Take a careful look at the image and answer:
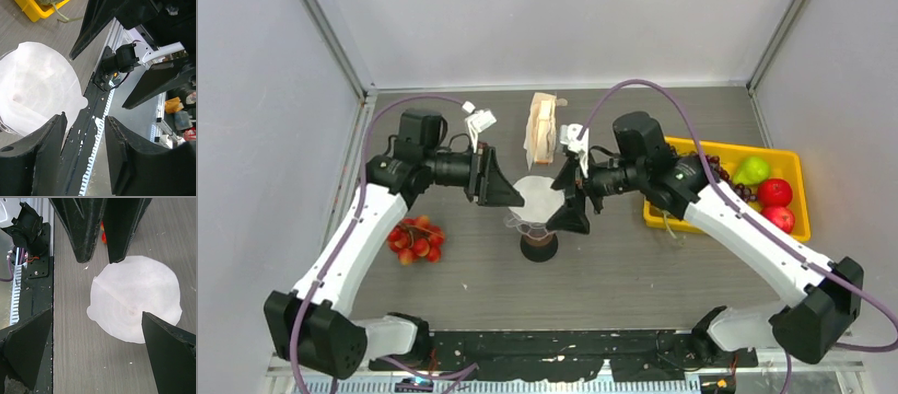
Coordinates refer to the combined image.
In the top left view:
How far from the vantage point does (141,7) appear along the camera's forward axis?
164 mm

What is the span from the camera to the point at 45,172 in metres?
0.089

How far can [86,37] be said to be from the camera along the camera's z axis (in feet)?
0.505

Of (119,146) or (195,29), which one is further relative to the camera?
(195,29)

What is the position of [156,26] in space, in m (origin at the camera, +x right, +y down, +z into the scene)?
(0.071, -0.085, 0.196)

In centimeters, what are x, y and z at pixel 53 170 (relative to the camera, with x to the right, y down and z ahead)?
(-3.1, 5.1, 11.0)

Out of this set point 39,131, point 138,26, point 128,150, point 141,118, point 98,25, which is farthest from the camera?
point 141,118

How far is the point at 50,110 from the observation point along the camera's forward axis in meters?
0.214

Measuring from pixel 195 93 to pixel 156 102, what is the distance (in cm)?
260.3

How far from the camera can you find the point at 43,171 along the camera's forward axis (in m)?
0.085

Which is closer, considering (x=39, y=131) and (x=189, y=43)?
(x=39, y=131)

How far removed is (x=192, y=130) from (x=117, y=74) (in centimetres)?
356.4

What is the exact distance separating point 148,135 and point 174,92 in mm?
2843

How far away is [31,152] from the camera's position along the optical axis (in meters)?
0.067

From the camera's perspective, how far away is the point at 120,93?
687mm

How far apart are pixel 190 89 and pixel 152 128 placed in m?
2.944

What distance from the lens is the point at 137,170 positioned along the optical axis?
6.5 centimetres

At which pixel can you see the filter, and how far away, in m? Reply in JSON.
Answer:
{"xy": [34, 94], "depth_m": 0.227}
